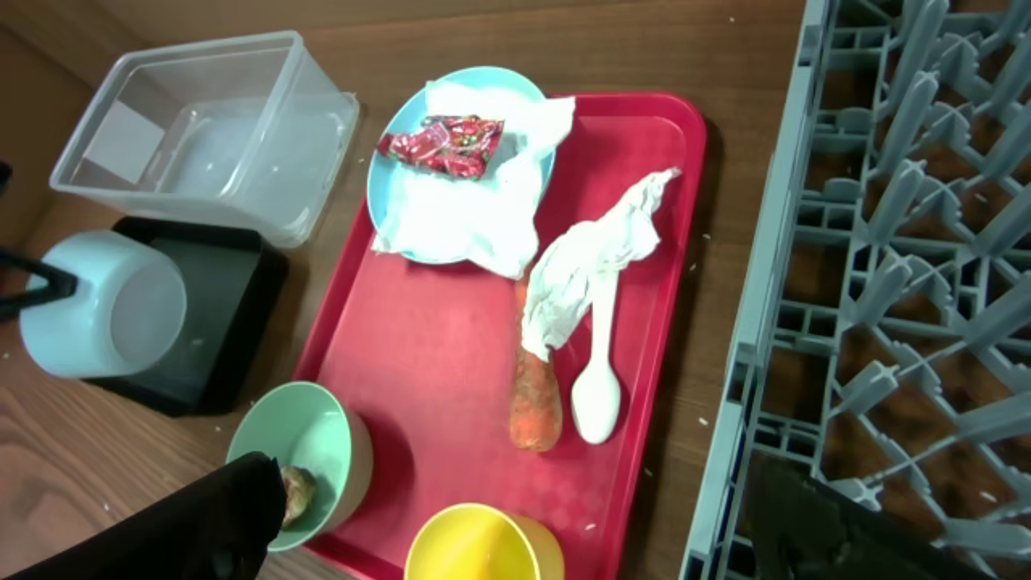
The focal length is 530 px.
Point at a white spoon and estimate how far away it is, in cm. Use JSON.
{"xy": [596, 387], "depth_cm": 35.6}
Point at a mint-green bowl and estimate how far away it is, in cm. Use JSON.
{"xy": [298, 426], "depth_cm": 43.1}
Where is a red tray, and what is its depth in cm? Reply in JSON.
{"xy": [409, 348], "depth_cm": 43.2}
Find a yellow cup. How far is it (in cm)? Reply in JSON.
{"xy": [477, 542], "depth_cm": 30.8}
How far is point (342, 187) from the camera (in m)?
0.538
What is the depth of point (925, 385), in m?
0.285
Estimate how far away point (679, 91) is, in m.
0.428
